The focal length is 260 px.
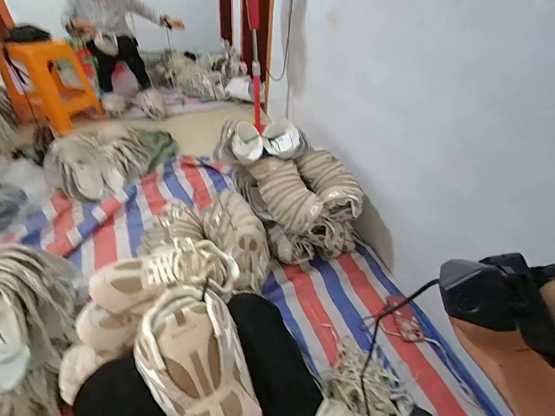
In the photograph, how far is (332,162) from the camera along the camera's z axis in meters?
1.03

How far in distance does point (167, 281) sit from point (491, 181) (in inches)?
23.38

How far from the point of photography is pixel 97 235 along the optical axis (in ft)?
3.41

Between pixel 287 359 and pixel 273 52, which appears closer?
pixel 287 359

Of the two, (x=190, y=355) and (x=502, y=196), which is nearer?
(x=190, y=355)

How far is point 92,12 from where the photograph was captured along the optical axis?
1807 millimetres

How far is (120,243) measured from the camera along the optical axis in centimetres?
103.1

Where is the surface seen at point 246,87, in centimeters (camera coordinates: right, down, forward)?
(-25.1, -97.3, 209.1)

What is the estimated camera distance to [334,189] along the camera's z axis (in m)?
0.90

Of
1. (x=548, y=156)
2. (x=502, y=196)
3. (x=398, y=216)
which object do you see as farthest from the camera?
(x=398, y=216)

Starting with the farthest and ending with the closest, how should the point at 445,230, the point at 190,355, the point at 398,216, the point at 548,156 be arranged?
the point at 398,216 → the point at 445,230 → the point at 190,355 → the point at 548,156

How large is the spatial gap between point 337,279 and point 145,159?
1.11 meters

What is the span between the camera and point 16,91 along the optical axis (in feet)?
5.02

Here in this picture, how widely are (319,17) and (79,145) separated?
4.176ft

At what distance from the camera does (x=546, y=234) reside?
0.45 metres

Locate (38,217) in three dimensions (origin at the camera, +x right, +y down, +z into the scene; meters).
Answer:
(-0.987, 0.039, 1.074)

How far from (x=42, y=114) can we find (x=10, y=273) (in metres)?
1.44

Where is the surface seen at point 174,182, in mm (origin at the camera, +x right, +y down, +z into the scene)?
(-525, -129, 1327)

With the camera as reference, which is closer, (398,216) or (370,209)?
(398,216)

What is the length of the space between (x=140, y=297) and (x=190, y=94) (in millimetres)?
2077

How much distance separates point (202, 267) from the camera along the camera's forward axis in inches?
19.33

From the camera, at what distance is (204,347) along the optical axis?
1.192ft

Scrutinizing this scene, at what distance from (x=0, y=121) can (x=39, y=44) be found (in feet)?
1.53
